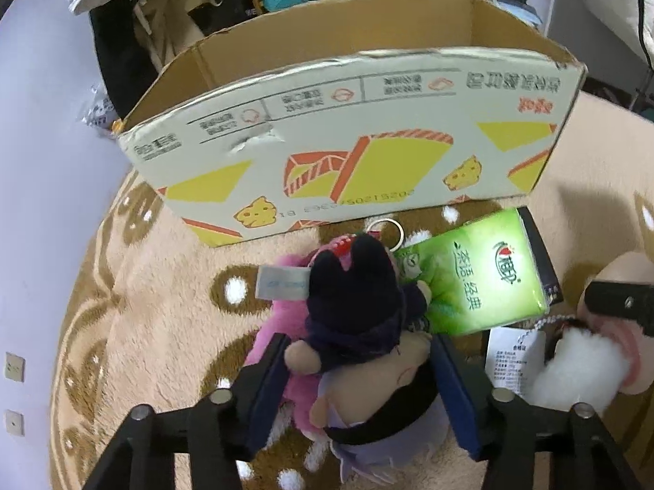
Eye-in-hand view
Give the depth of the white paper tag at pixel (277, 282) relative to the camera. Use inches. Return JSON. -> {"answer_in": 4.1}
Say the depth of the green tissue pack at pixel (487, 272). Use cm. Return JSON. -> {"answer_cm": 12.5}
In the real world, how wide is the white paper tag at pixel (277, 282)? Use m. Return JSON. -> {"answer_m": 0.012}
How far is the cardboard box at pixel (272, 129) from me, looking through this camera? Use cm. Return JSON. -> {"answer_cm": 11.4}
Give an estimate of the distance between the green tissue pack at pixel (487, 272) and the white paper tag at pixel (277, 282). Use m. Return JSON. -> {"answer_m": 0.091}
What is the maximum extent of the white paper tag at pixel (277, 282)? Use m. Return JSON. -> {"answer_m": 0.019}
